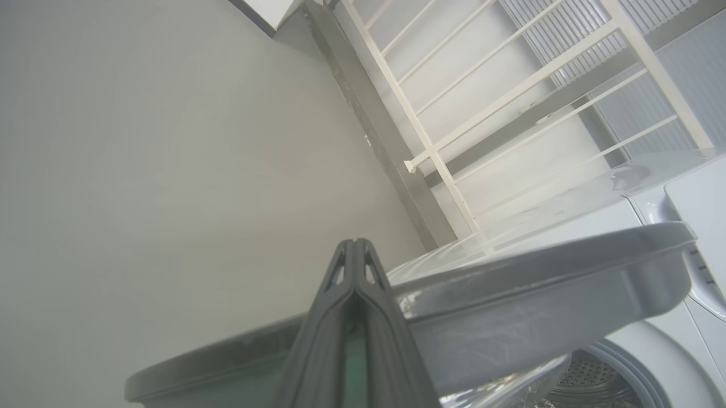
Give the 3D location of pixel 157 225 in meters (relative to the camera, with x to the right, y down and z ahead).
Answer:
(-0.410, 0.055, 0.541)

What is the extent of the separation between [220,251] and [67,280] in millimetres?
248

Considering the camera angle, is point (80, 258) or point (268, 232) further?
point (268, 232)

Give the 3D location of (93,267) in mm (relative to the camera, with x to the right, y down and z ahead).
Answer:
(-455, 118, 447)

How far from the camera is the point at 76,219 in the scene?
1.495ft

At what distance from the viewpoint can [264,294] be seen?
2.061ft

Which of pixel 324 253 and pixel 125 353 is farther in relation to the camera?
pixel 324 253

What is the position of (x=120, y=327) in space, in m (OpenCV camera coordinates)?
(-0.402, 0.216, 0.439)

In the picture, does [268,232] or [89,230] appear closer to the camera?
[89,230]

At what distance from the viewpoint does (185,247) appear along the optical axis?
0.561 meters

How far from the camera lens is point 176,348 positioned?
477mm

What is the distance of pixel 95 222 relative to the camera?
1.548ft

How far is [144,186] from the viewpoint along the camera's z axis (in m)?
0.551

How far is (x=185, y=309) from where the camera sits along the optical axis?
51.6 centimetres

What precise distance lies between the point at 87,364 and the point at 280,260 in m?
0.380

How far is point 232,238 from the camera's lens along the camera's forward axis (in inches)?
25.10

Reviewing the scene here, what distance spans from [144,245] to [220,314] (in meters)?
0.199

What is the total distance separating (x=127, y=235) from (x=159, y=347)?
210mm

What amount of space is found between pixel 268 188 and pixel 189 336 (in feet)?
1.275

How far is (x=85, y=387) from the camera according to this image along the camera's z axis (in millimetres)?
379

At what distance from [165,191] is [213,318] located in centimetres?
28.4
